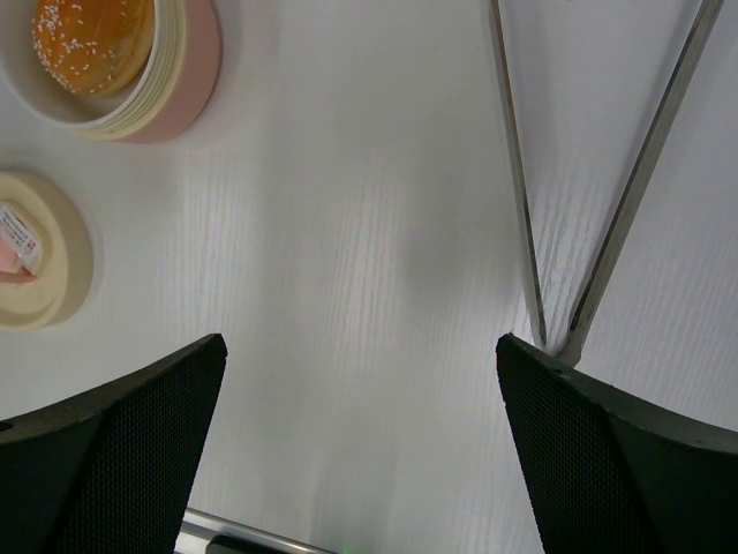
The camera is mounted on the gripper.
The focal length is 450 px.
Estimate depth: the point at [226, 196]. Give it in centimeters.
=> 28.7
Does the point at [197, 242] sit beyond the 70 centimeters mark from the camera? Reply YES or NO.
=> NO
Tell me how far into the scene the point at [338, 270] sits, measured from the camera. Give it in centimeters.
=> 27.8
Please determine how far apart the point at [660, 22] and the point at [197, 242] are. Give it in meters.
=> 0.285
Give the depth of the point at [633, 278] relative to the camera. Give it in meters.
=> 0.239
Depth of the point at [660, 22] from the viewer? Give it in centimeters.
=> 21.6
